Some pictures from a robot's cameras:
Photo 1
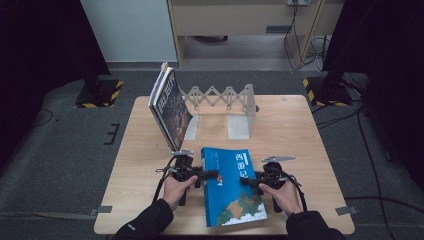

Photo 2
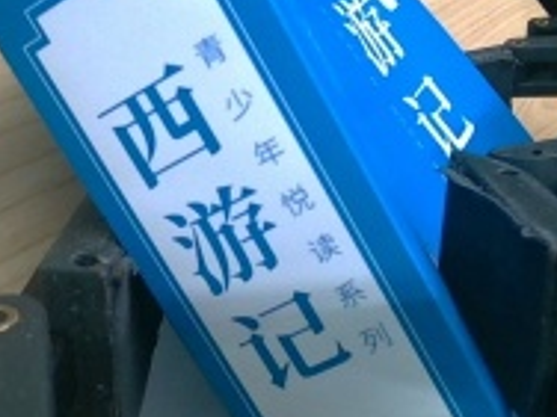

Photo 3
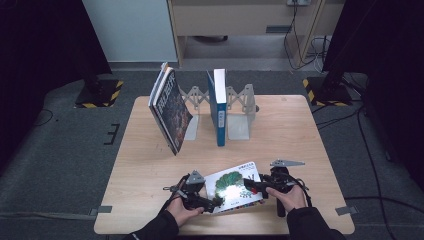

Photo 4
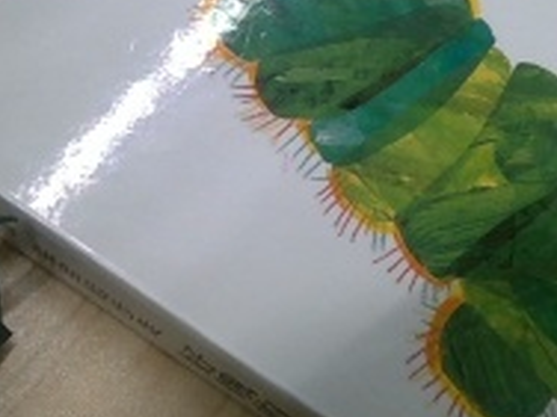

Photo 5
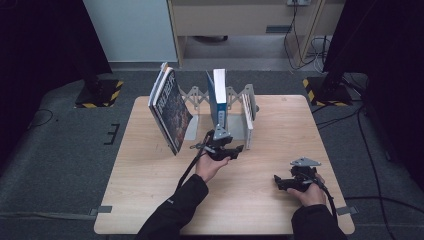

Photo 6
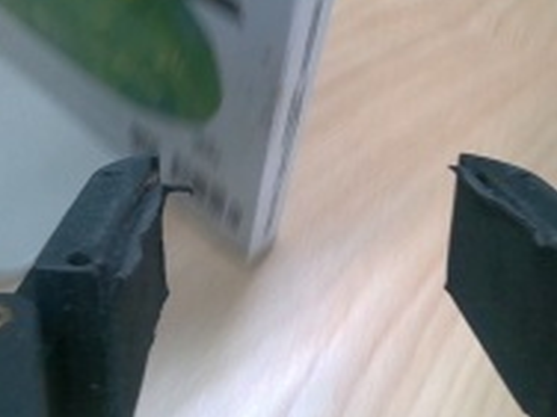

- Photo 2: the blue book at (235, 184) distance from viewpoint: 2.9 inches.
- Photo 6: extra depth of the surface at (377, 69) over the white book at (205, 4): 5.3 inches.
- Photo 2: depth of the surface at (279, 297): 3.1 inches.
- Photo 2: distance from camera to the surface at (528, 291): 3.0 inches.
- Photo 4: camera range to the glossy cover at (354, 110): 3.7 inches.
